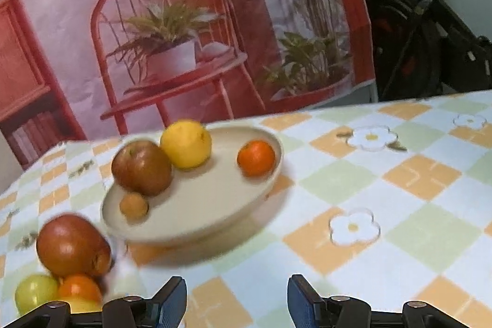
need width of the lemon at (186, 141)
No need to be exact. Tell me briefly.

The lemon at (186, 141): about 51 mm.

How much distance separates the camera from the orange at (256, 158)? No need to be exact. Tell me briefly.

Estimated at 333 mm.

